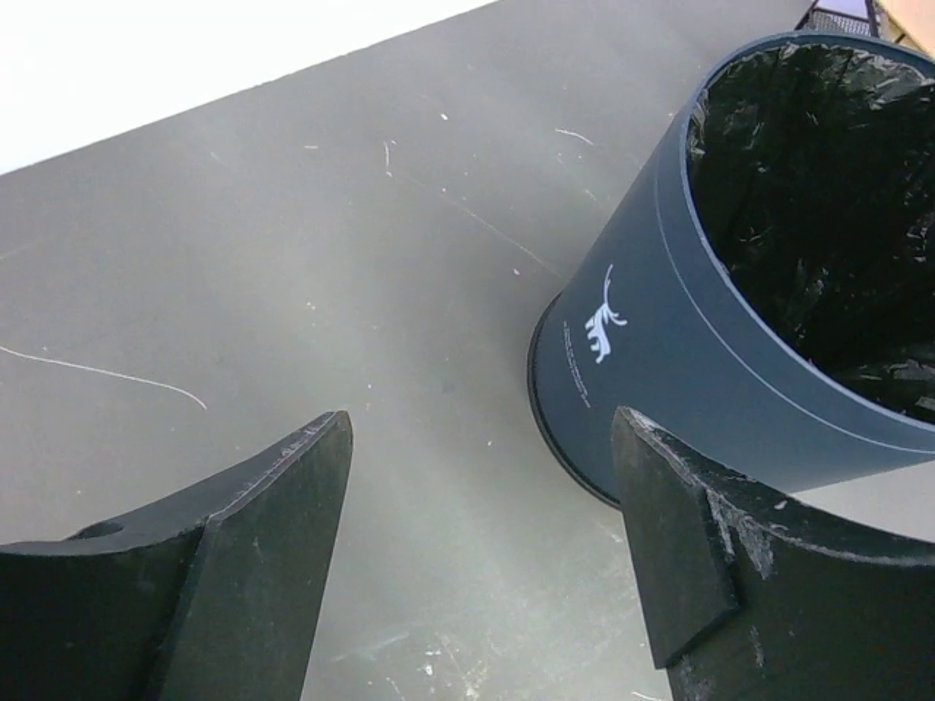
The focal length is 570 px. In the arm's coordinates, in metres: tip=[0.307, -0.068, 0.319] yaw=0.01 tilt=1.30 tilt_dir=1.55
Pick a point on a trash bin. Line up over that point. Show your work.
Trash bin: pixel (796, 234)
Going straight down, the gripper lands at: (432, 545)
Error right in the image ≈ 0.242 m
Error up in the image ≈ 0.198 m
Image right, in the arm's axes = (cos(yaw), sin(yaw)) = (cos(0.01), sin(0.01)) = (1.000, 0.010)
Image up, in the arm's axes = (-sin(yaw), cos(yaw)) = (-0.010, 1.000)
Move = error right × image right + error up × image up = 0.242 × (1.000, 0.010) + 0.198 × (-0.010, 1.000) = (0.240, 0.200) m
Goal = tip + move = (0.307, -0.068) + (0.240, 0.200) = (0.547, 0.132) m
Length of the move = √(0.240² + 0.200²) = 0.312 m
Lined up before the move (within 0.02 m)? 0.312 ≥ 0.02, so no
